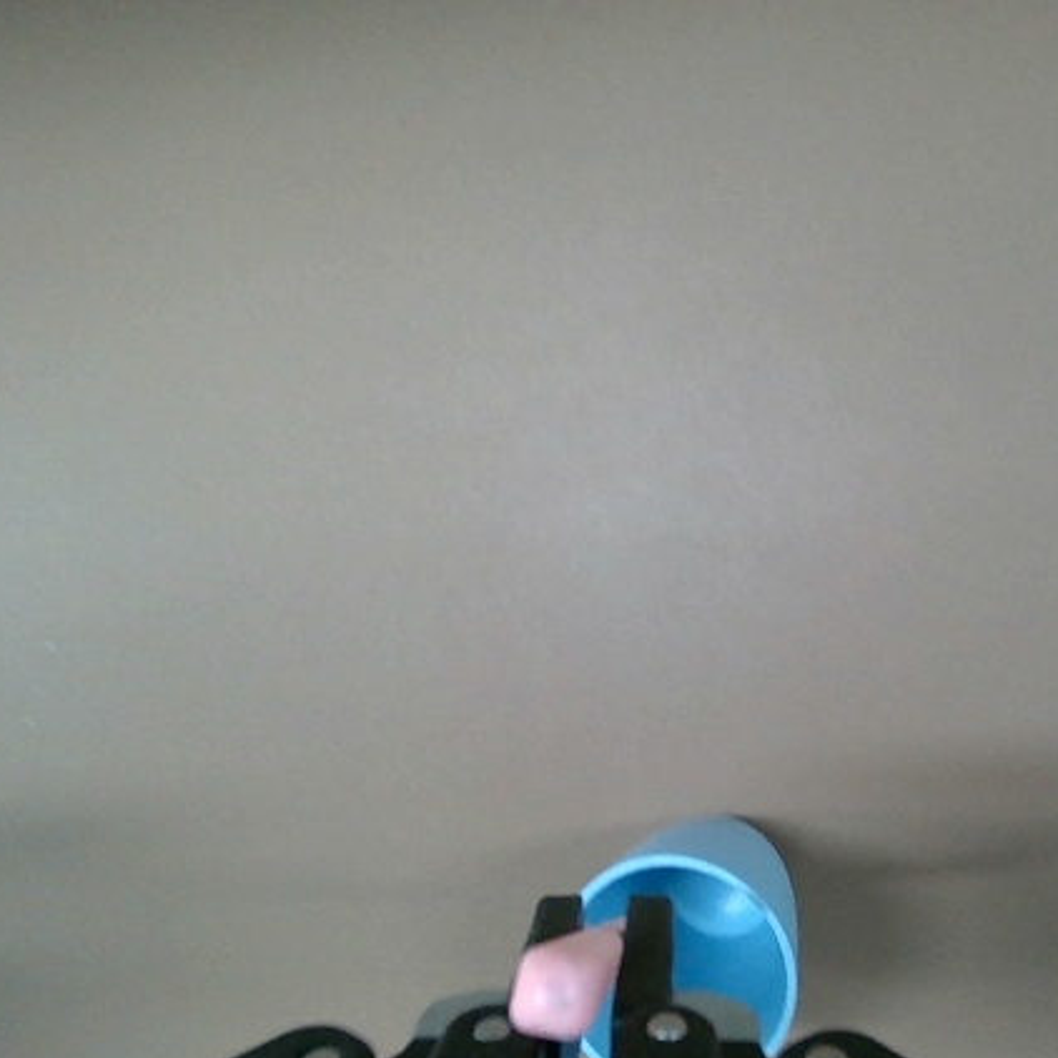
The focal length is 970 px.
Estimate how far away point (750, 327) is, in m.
0.397
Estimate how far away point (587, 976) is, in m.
0.129
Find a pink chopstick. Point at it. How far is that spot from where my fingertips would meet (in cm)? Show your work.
Where the fingertips would meet: at (609, 958), depth ≈ 16.4 cm
Pink chopstick: at (565, 984), depth ≈ 12.6 cm
Forward = object depth - fingertip depth = 12.6 - 16.4 = -3.8 cm
Right of the fingertips ≈ -0.3 cm
Down from the fingertips ≈ -1.0 cm
Distance = sqrt(forward^2 + right^2 + down^2) = sqrt((-3.8)^2 + (-0.3)^2 + (-1.0)^2) = 3.9 cm
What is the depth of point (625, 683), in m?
0.414
